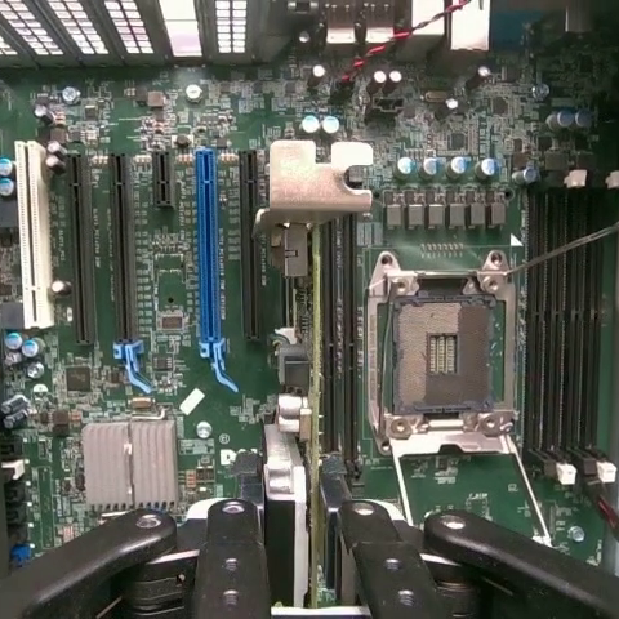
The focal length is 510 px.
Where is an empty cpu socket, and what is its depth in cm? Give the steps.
Position in the image: (445, 342)
Edges: (440, 272), (442, 443)
Span in pixels = √((442 - 440)² + (443 - 272)²) = 171 px
Physical span ≈ 8.5 cm
Distance from the camera = focal length · physical span / span in pixels = 510 · 8.5 / 171 = 25.4 cm
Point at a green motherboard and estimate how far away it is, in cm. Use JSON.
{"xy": [156, 387], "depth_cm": 25.3}
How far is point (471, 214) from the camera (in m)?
0.24
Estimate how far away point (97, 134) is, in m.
0.24
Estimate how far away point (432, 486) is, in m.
0.26
